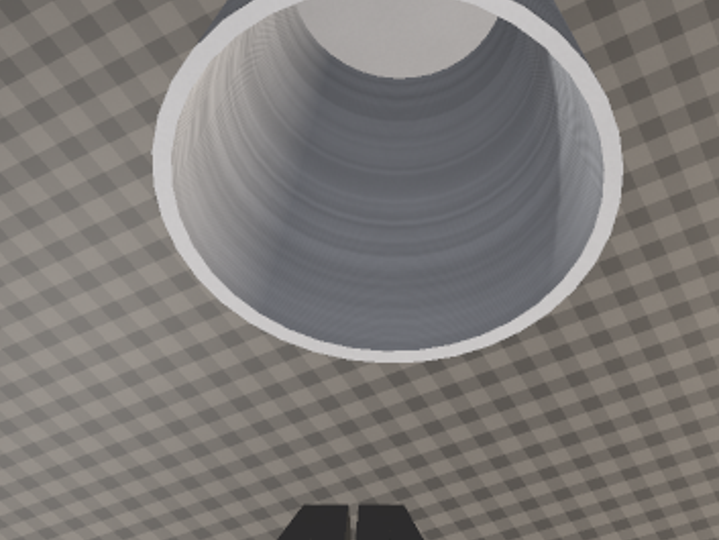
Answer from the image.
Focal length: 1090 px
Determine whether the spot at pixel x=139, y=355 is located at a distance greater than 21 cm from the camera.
yes
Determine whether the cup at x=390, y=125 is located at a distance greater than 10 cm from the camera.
yes
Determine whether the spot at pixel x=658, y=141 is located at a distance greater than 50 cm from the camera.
no
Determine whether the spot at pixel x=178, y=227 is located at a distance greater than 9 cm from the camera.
yes
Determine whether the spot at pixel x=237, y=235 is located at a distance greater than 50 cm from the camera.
no
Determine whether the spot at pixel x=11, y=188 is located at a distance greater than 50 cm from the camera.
no
